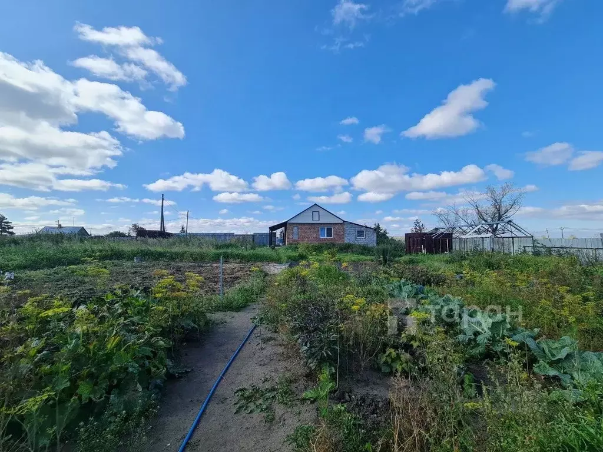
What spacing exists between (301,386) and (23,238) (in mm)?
20587

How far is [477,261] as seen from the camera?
10.2 meters

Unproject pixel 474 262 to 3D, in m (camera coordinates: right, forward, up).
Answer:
(6.07, 10.15, -1.27)

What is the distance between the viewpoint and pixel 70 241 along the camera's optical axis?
55.1ft

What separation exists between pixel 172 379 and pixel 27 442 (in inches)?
50.4

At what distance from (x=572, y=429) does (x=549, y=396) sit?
0.91 ft

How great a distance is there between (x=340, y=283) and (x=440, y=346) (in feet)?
11.3

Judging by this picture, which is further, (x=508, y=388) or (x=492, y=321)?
(x=492, y=321)

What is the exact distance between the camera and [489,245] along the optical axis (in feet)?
53.2

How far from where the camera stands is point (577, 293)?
4570mm

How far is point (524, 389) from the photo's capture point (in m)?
1.66

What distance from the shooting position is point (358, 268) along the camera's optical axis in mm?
9391

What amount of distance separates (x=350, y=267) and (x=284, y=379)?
14.6 ft

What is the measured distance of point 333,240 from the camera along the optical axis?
2608 centimetres

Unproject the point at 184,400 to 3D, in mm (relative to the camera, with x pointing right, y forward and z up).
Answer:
(-1076, 2648, -1599)

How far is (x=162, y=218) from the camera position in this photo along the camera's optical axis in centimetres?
3238

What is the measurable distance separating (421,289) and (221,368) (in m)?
3.75

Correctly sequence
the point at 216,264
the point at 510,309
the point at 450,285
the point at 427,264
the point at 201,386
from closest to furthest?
1. the point at 201,386
2. the point at 510,309
3. the point at 450,285
4. the point at 427,264
5. the point at 216,264

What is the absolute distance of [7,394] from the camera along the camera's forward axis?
6.08 ft

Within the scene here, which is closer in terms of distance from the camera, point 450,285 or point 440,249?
point 450,285

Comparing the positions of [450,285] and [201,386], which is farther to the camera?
[450,285]

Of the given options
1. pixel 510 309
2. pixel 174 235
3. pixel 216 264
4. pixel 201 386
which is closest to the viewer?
pixel 201 386

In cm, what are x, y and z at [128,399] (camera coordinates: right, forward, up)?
(-137, 229, -138)
